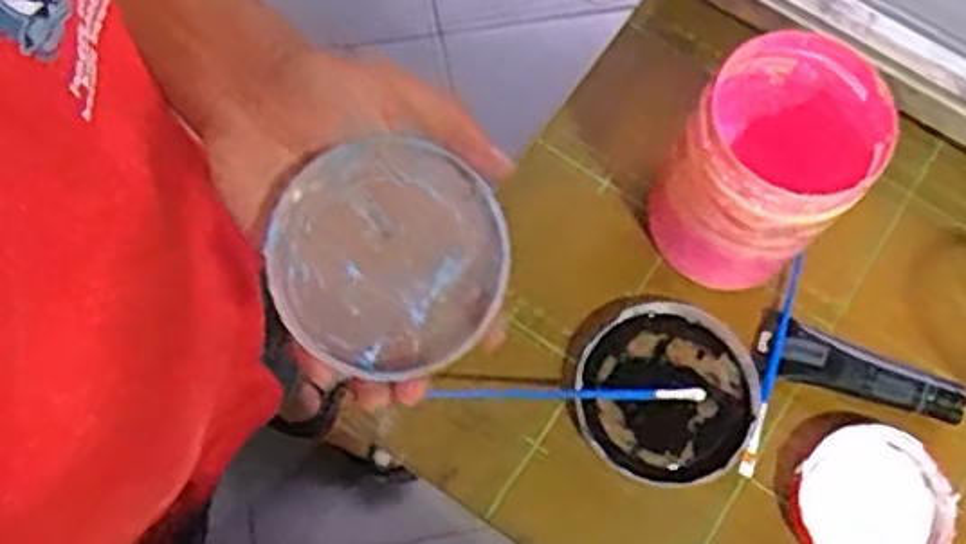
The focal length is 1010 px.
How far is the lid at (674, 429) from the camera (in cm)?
55.1
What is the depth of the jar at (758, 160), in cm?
53.0
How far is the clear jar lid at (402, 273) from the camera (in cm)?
39.0
